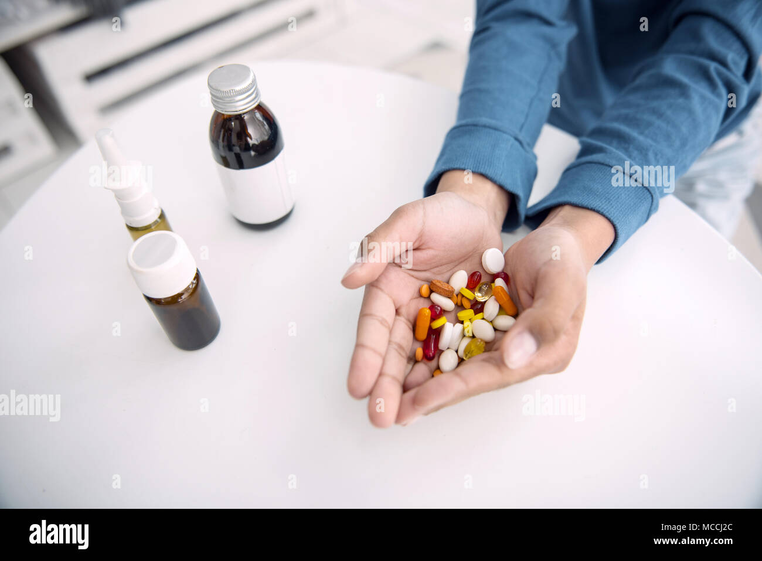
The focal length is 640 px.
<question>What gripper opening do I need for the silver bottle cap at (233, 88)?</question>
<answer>~1.3 inches.</answer>
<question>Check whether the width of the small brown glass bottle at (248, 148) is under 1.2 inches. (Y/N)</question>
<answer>N.</answer>
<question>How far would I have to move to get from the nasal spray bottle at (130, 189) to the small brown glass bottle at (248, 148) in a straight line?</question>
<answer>~3.1 inches.</answer>
